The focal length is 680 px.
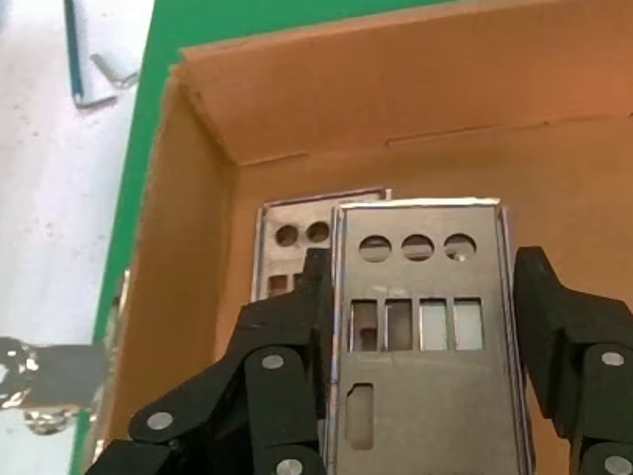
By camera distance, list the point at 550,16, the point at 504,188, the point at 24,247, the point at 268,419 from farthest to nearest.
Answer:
the point at 24,247
the point at 504,188
the point at 550,16
the point at 268,419

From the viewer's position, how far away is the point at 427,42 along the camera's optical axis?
221 millimetres

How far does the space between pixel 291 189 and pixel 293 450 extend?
17.4cm

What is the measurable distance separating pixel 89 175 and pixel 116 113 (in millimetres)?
47

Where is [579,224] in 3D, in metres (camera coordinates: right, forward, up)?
(0.092, 0.231, 0.005)

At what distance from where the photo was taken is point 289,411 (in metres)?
0.110

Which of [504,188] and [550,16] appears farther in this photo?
[504,188]

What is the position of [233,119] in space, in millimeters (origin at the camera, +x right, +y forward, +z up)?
(-30, 255, 43)

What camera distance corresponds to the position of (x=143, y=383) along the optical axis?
0.196 m

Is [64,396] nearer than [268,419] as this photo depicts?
No

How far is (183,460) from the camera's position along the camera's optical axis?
109 mm

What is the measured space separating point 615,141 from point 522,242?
0.055 meters

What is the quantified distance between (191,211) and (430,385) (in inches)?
4.55

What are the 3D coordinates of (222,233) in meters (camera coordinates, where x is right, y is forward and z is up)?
(-0.034, 0.256, 0.001)

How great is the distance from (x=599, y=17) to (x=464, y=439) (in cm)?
14.3

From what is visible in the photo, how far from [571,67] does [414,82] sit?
0.054m

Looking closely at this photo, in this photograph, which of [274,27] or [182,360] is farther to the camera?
[274,27]

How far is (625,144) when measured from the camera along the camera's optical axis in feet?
0.792

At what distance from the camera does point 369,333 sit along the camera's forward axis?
0.541 feet

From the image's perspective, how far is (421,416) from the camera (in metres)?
0.149

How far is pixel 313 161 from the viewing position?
27.1 centimetres

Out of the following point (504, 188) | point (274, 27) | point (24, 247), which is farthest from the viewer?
point (24, 247)

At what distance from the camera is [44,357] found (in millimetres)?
249
